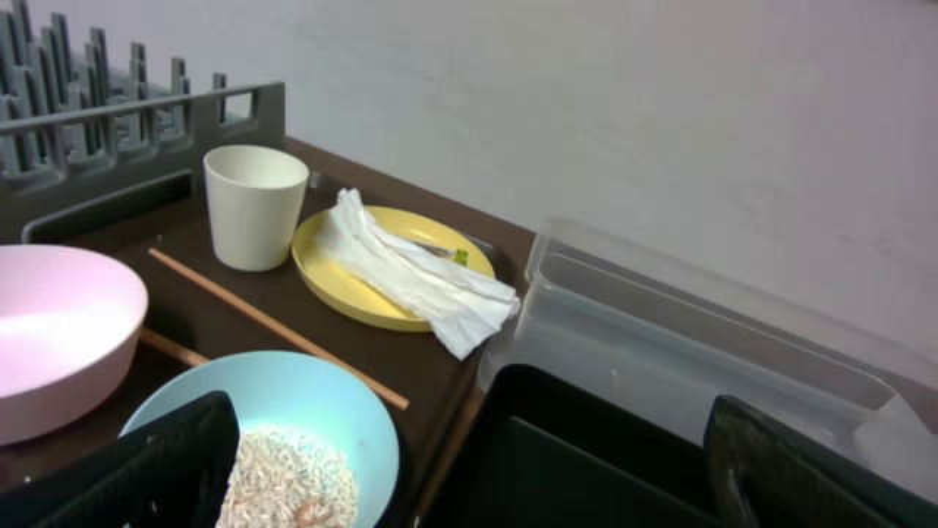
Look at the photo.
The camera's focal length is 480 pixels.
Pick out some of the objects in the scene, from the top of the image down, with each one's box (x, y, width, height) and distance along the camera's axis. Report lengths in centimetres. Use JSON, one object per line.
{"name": "gray dish rack", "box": [0, 0, 286, 243], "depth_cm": 33.8}
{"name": "white cup", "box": [204, 145, 105, 126], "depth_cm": 34.1}
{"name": "white paper napkin", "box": [315, 189, 205, 170], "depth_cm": 37.8}
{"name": "yellow plate", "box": [292, 207, 202, 124], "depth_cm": 39.9}
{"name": "clear plastic container", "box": [478, 219, 420, 244], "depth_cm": 43.2}
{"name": "pink bowl", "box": [0, 245, 148, 201], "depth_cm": 28.2}
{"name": "wooden chopstick", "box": [149, 248, 260, 163], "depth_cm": 31.5}
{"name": "wooden chopstick", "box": [139, 329, 71, 38], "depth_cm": 30.2}
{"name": "light blue bowl", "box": [120, 351, 279, 177], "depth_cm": 26.7}
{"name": "black plastic tray", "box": [421, 365, 302, 163], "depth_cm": 31.8}
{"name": "white paper napkin", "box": [854, 395, 84, 110], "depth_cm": 35.8}

